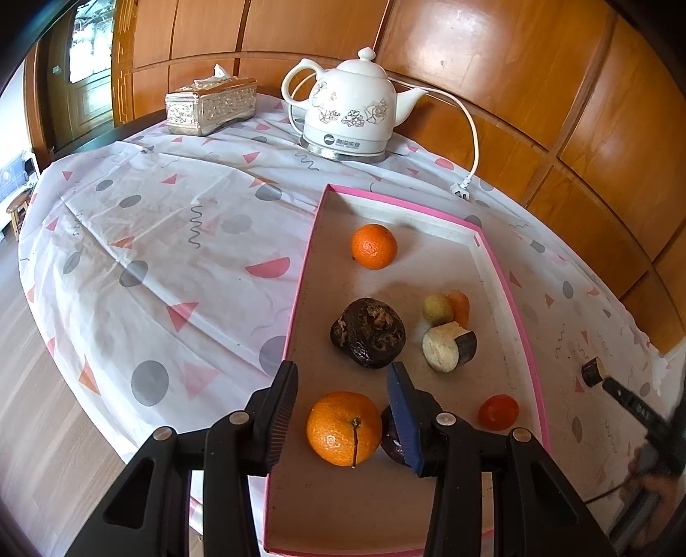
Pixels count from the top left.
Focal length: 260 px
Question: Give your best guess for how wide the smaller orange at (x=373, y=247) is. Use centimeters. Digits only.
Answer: 3.8

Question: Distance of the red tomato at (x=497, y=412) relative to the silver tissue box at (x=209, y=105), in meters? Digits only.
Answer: 0.582

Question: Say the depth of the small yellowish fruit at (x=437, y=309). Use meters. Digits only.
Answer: 0.189

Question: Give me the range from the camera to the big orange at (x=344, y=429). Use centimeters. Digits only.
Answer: 11.3

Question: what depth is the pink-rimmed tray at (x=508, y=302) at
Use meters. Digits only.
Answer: 0.212

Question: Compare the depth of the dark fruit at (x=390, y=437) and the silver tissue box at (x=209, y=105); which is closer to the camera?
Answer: dark fruit

